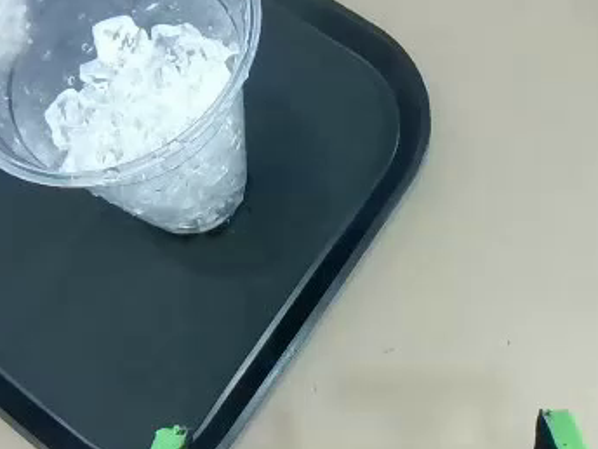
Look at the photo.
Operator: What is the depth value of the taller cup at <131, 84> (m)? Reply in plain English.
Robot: Approximately 0.191 m.
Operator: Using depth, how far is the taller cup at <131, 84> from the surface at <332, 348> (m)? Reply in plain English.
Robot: It comes to 0.153 m.
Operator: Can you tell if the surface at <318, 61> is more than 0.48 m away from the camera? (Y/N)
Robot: N
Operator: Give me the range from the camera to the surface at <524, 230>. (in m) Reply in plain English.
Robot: That's 0.291 m.
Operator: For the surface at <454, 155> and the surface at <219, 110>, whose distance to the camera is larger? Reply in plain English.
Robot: The surface at <454, 155> lies farther out.
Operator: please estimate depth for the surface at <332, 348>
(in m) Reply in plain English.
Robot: It's about 0.285 m away.
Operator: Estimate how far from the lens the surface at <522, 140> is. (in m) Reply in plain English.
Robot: It's about 0.301 m away.
